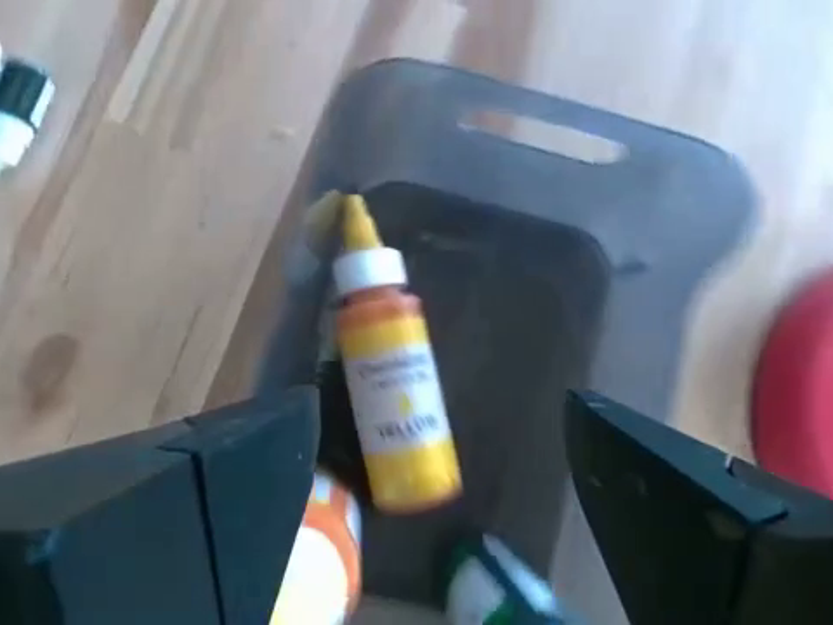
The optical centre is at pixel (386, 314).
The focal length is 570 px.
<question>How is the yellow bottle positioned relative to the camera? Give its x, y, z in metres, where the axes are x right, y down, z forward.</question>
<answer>(0.000, 0.031, 0.204)</answer>
